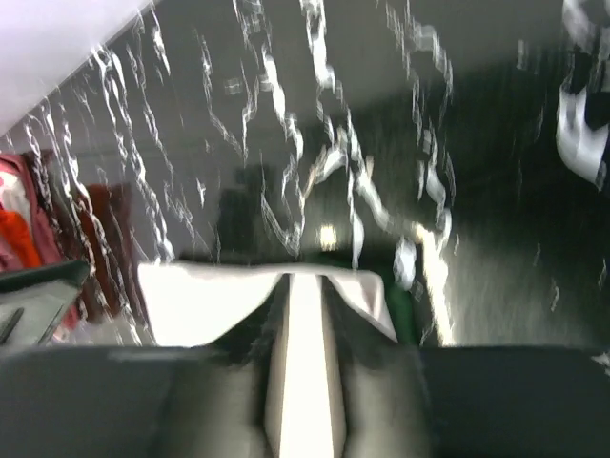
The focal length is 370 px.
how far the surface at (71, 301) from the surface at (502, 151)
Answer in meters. The distance from the surface at (71, 301) to the surface at (502, 151) is 0.272m.
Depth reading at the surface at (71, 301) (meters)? In this image, the depth of the surface at (71, 301) is roughly 0.251m.
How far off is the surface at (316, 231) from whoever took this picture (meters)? The distance from the camera to the surface at (316, 231) is 0.215m.
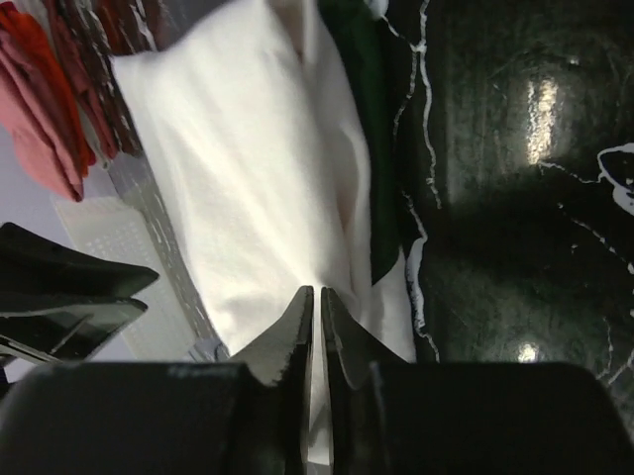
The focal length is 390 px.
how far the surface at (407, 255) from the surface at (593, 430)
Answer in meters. The distance from the surface at (407, 255) to the surface at (593, 430) is 0.121m.
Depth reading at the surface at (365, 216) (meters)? In this image, the depth of the surface at (365, 216) is roughly 0.135m.
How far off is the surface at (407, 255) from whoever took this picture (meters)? The distance from the camera to the surface at (407, 255) is 0.150m.
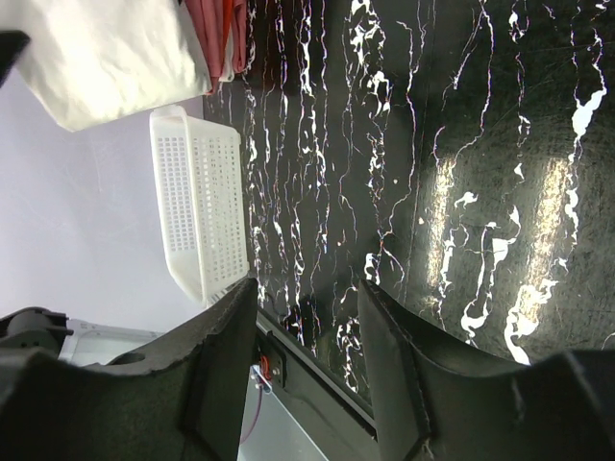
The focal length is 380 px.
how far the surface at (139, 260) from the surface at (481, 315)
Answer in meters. The distance from the surface at (139, 260) to the surface at (481, 315) is 0.779m.
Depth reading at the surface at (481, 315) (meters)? In this image, the depth of the surface at (481, 315) is roughly 0.319m.
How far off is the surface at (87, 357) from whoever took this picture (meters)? The distance from the camera to the surface at (87, 357) is 0.538m.
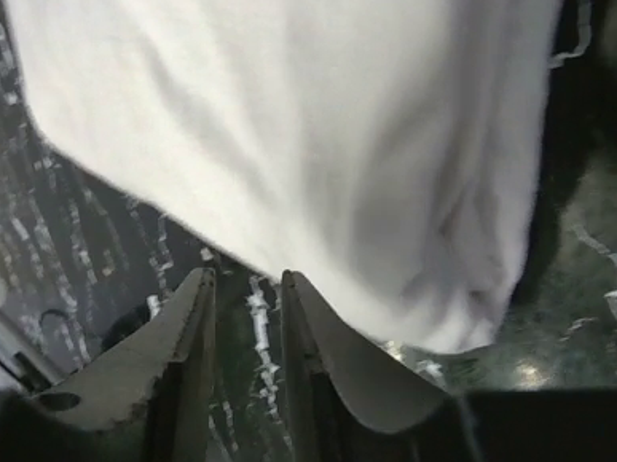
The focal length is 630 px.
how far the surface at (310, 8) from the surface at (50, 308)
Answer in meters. The distance from the surface at (310, 8) to the surface at (50, 308) is 0.489m.
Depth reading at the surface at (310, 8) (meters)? In this image, the depth of the surface at (310, 8) is roughly 0.139m.
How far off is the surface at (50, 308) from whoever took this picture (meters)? The distance from the camera to the surface at (50, 308) is 0.552m.
